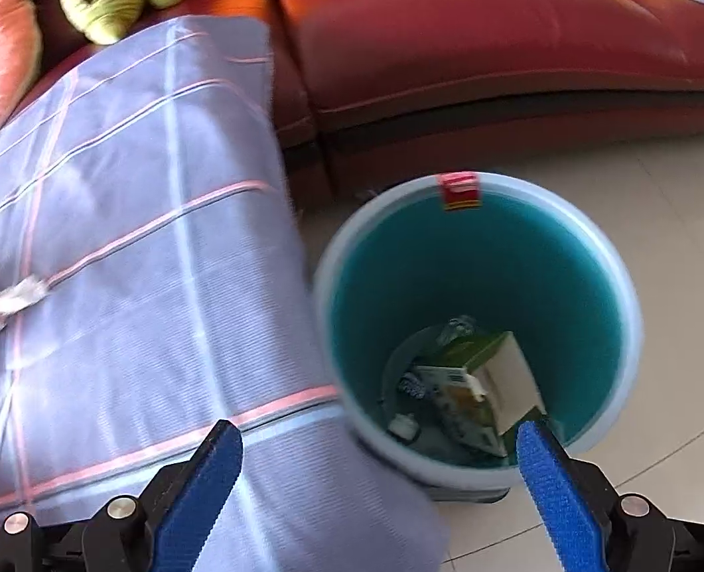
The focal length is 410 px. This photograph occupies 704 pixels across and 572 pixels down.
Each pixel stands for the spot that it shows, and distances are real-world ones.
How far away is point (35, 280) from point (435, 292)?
1.219 ft

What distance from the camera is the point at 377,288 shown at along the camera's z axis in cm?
36.0

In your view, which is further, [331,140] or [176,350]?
[331,140]

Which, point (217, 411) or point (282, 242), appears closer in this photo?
point (217, 411)

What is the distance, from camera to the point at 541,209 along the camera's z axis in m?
0.29

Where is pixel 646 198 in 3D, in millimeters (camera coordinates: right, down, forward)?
(698, -226, 780)

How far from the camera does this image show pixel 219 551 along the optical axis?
0.15 m

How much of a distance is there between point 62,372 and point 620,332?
1.235 ft

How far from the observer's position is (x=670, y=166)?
0.82 m

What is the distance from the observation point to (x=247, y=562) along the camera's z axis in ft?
0.49

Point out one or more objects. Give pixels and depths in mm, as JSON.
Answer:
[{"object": "bin", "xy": [619, 315], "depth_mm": 245}]

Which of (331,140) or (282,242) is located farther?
(331,140)

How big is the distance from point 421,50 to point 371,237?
34.4 centimetres

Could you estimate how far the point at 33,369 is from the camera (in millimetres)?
215

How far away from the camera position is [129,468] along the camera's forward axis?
0.18 meters

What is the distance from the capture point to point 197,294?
0.721 feet

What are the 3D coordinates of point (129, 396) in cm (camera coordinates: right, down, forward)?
(-12.4, 5.8, 19.6)

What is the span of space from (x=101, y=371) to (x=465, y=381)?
0.28 metres
